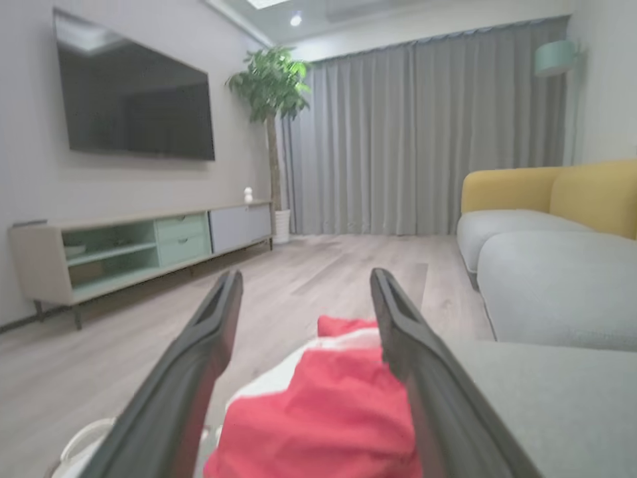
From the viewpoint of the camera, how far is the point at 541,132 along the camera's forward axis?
3193 millimetres

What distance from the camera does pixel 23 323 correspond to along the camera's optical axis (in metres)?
1.541

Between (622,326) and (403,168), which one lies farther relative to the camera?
(403,168)

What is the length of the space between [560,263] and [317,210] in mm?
3265

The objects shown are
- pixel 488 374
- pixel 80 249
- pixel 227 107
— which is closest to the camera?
pixel 488 374

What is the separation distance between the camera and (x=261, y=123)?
3.649 m

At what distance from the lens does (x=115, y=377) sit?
1085 mm

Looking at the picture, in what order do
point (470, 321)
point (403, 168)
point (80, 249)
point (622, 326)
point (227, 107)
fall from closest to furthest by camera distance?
point (622, 326), point (470, 321), point (80, 249), point (227, 107), point (403, 168)

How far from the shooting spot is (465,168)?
136.44 inches

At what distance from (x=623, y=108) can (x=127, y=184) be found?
10.653 ft

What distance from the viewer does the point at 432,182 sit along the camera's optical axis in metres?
3.596

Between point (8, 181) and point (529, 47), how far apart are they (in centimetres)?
416.8

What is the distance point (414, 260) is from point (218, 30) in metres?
2.667

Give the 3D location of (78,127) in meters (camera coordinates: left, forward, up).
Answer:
(1.300, 1.695, 0.606)

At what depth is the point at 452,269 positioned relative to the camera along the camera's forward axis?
2.217 meters

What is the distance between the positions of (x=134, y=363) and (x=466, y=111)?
3.588 meters

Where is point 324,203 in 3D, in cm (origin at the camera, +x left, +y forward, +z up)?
(-7.6, 405.2, 43.6)

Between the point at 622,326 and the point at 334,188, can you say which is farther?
the point at 334,188

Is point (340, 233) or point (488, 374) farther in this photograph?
point (340, 233)

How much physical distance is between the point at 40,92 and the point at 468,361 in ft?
7.316

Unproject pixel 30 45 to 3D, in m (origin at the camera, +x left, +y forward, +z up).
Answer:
(1.467, 1.555, 0.992)

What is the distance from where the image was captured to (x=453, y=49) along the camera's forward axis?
131.73 inches

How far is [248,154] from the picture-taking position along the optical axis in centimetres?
340.5
